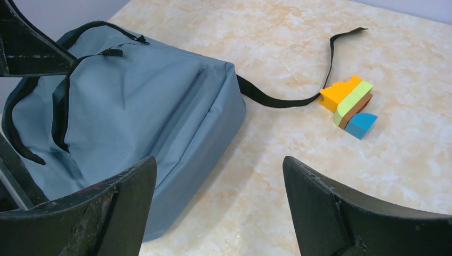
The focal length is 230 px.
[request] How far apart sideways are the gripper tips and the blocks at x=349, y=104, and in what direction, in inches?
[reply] 7.9 in to the right
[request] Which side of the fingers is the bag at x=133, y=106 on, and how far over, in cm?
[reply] 11.2 cm to the left
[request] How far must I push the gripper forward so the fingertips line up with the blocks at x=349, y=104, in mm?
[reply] 186 mm
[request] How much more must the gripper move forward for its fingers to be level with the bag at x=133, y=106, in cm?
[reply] 12.8 cm
